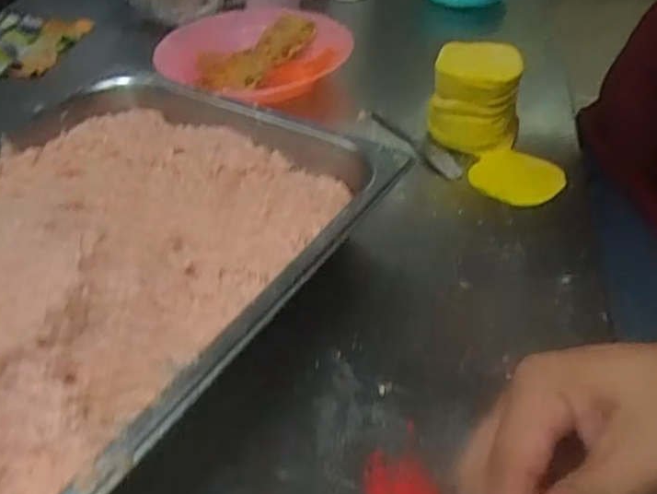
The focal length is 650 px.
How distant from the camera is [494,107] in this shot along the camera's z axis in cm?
59.1

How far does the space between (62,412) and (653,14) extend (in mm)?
707

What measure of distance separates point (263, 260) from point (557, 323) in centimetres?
20.6

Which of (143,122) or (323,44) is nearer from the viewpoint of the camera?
(143,122)

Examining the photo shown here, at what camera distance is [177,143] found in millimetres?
553

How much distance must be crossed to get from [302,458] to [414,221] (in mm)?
232

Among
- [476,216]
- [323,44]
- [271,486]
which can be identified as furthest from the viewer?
[323,44]

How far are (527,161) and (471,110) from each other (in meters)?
0.070

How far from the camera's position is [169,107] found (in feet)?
1.921

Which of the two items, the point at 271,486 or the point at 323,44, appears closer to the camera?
the point at 271,486

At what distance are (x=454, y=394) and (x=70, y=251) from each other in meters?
0.258

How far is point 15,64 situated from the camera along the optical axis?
74.5 cm

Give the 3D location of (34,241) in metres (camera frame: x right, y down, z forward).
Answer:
(-0.194, -0.004, 0.423)

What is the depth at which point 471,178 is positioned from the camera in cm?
58.4

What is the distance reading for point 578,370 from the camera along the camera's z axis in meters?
0.266

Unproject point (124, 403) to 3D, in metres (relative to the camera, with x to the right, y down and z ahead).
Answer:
(-0.123, 0.094, 0.392)

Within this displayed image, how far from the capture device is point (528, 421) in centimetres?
25.4

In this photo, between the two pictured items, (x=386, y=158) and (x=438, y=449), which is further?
(x=386, y=158)

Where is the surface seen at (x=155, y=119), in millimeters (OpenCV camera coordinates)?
(-156, -115, 582)

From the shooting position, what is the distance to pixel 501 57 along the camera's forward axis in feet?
1.922

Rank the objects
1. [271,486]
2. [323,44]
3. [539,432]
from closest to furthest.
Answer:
[539,432]
[271,486]
[323,44]

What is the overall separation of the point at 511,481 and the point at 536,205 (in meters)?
0.356

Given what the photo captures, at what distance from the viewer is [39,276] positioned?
0.396m
